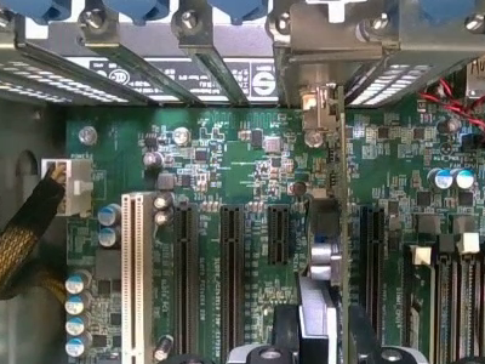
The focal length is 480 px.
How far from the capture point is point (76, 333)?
0.213 meters

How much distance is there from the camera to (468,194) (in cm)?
20.4

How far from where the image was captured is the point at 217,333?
0.215 m

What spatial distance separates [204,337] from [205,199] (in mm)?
62

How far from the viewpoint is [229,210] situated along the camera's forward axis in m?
0.207

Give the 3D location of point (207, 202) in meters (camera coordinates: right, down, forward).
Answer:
(-0.015, 0.009, 0.215)

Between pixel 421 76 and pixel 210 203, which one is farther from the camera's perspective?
pixel 210 203

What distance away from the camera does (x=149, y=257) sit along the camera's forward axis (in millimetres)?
212

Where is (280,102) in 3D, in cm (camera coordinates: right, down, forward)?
(1.7, -3.4, 20.4)

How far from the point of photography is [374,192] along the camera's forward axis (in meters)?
0.208

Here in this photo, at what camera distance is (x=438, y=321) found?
0.205m

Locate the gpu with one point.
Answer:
[323, 294]

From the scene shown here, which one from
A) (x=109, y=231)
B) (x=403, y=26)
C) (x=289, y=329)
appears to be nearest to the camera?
(x=403, y=26)

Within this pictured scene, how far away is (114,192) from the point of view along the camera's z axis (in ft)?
0.715

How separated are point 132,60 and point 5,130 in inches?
3.50

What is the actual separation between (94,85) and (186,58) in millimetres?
53

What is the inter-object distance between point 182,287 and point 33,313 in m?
0.062

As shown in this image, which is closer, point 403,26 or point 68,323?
point 403,26
